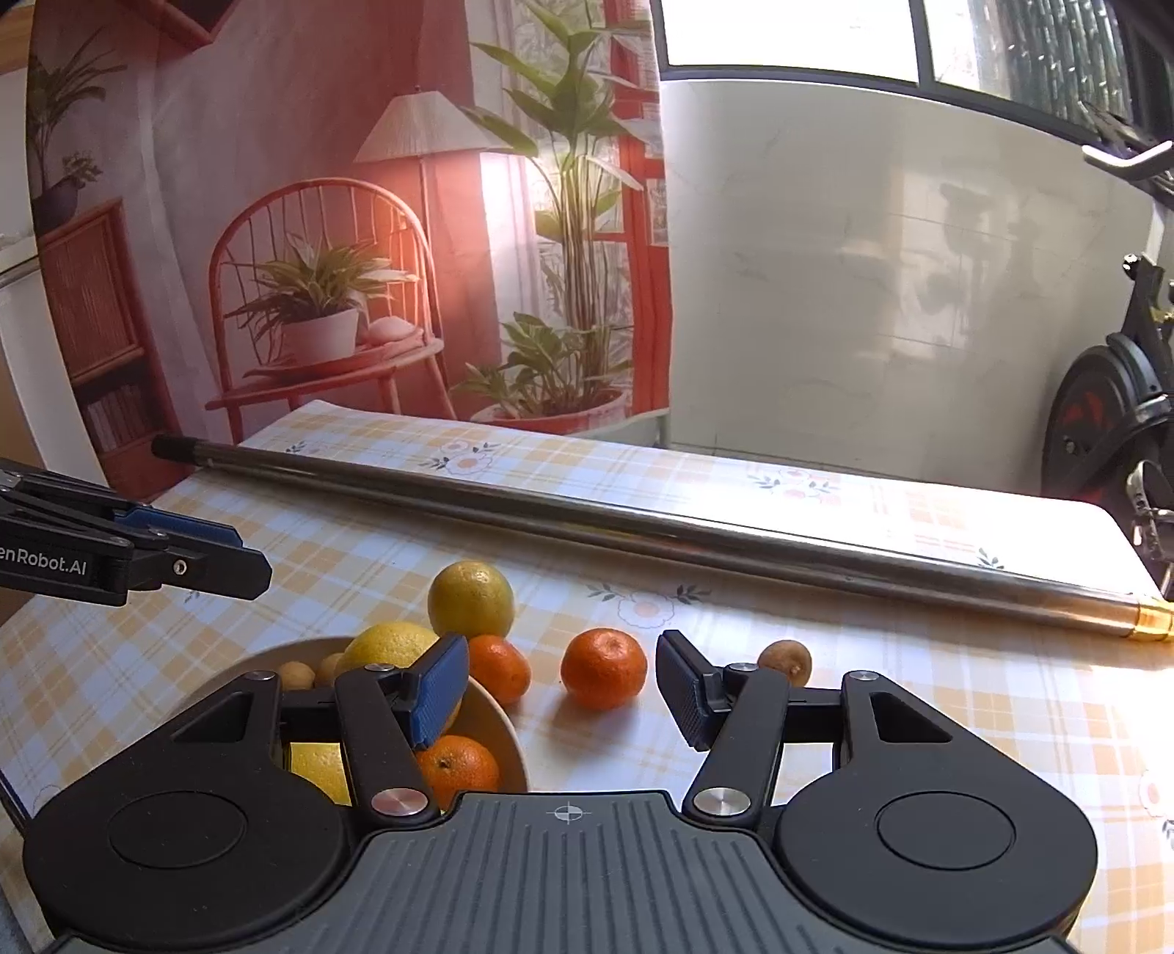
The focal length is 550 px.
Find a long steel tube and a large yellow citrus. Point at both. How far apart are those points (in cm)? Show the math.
Long steel tube: at (768, 555), depth ≈ 29.7 cm
Large yellow citrus: at (470, 597), depth ≈ 26.4 cm
Gap across the image ≈ 16.3 cm
Depth gap = 29.7 − 26.4 = 3.3 cm
Total distance = √(gap across the image² + depth gap²) = √(16.3² + 3.3²) = 16.6 cm
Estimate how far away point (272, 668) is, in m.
0.25
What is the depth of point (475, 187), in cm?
84.9
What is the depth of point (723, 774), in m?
0.06
